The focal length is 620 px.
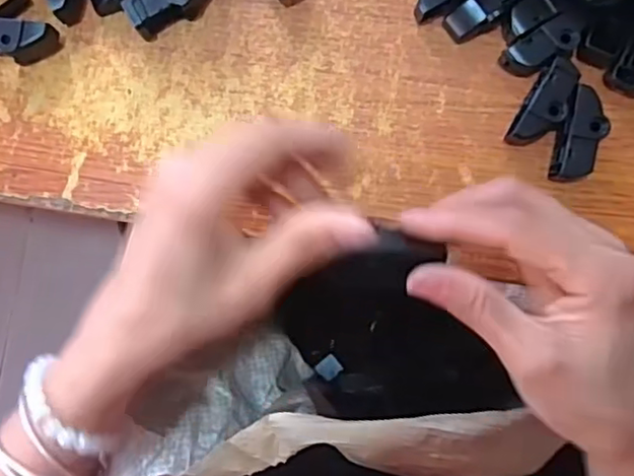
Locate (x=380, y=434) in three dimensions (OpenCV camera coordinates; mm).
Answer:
(33, 108, 367)

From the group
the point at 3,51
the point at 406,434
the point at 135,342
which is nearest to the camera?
the point at 135,342

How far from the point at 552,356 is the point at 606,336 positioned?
2.0 cm

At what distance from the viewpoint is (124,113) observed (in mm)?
326

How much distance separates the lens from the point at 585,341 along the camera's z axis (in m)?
0.245

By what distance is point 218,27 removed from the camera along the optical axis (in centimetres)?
32.8

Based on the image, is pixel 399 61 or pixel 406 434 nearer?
pixel 399 61

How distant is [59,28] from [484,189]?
23.7 cm

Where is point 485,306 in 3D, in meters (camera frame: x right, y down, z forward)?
(0.064, 0.025, 0.255)

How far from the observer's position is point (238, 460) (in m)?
0.374

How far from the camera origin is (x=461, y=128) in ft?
1.092

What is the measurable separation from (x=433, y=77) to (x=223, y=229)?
0.515ft

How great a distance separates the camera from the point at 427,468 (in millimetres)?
378

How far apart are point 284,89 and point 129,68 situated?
8.7cm

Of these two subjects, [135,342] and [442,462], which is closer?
[135,342]

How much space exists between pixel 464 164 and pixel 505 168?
0.021m

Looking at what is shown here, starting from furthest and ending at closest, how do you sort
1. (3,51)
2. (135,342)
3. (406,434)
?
(406,434), (3,51), (135,342)

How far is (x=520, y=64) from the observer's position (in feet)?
1.047

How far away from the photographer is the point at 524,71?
0.322 metres

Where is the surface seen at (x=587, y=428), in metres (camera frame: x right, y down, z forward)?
(0.099, 0.069, 0.254)

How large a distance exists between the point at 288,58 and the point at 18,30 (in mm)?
145

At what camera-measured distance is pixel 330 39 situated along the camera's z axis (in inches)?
13.00
